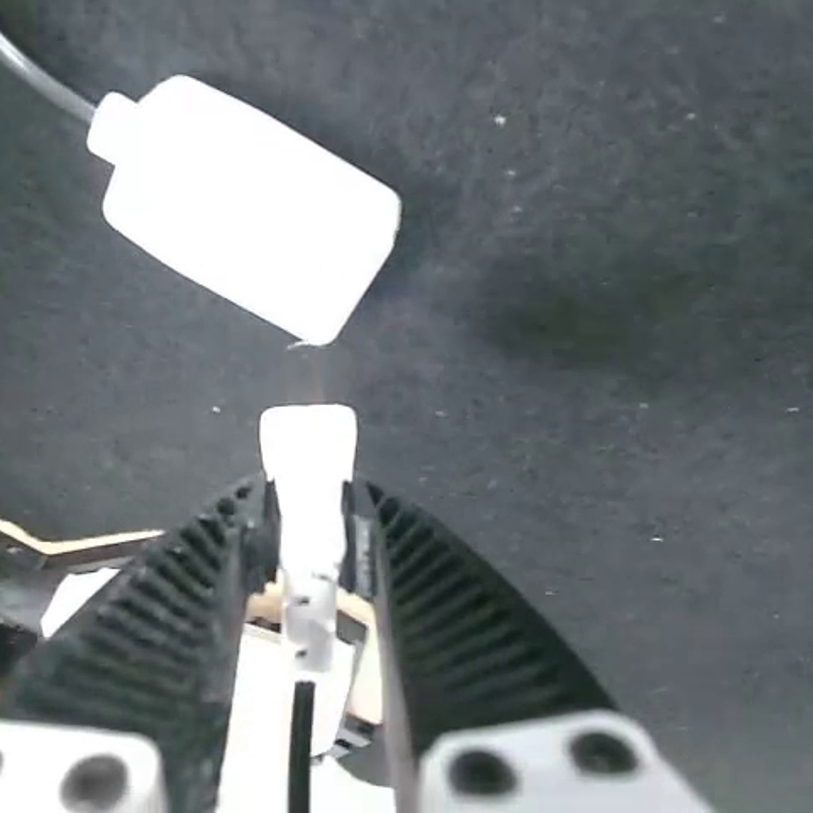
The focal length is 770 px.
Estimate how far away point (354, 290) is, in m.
0.138
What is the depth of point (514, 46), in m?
0.130
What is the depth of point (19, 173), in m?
0.158
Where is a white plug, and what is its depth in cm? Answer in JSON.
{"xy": [309, 447], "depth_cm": 12.2}
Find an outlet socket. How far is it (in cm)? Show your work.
Location: (248, 229)
Endpoints: (1, 60), (370, 282)
Size in the image = √((370 - 1)² + (282 - 60)²) = 431 px
Real size ≈ 8.1 cm
Distance from the camera = focal length × real size / size in the image = 770 × 8.1 / 431 = 14.5 cm
